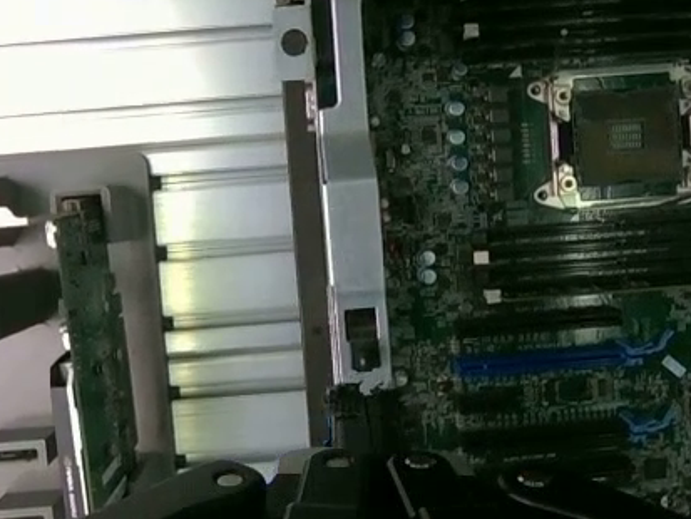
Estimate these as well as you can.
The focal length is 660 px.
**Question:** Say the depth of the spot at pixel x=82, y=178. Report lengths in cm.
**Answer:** 35.9cm

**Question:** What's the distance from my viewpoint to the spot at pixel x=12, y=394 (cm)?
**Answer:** 36.7cm

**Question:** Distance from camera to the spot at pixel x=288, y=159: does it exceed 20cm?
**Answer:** yep

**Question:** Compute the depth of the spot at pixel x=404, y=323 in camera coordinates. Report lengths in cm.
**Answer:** 36.0cm

